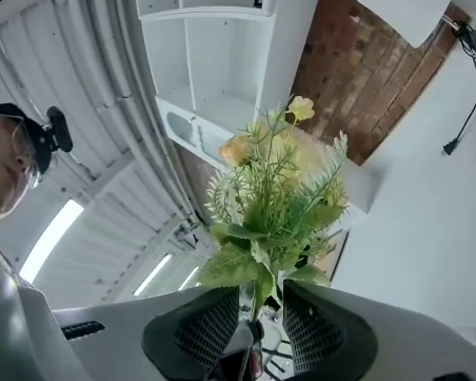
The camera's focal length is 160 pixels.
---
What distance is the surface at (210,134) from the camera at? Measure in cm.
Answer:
72.6
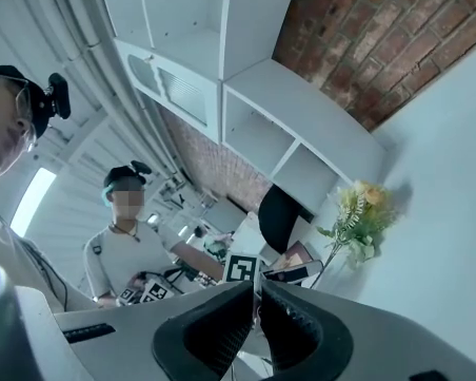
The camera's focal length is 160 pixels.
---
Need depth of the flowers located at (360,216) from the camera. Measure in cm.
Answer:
24.1
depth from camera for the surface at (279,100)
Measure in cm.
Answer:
37.6
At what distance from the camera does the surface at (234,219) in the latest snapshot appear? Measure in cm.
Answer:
241.7
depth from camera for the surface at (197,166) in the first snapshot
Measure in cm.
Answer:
182.9
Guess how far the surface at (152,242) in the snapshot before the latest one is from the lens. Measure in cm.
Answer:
282.6
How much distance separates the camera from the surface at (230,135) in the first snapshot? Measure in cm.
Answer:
60.9
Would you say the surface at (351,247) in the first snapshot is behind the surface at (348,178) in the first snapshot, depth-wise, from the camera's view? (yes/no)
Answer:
No
